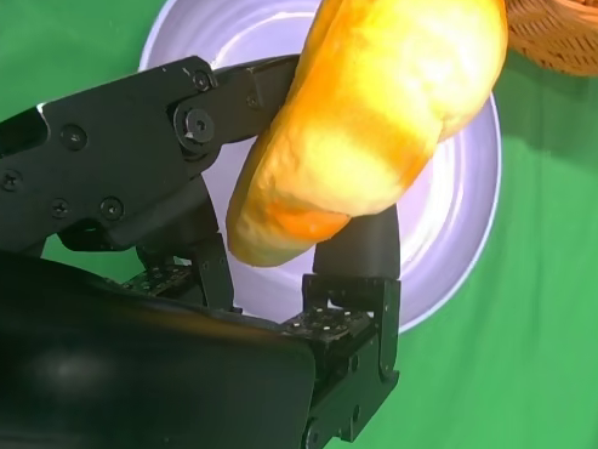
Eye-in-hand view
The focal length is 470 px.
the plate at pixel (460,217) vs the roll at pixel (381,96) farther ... plate
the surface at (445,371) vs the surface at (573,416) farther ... surface at (573,416)
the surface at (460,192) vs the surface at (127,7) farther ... surface at (460,192)
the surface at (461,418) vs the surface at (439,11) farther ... surface at (461,418)
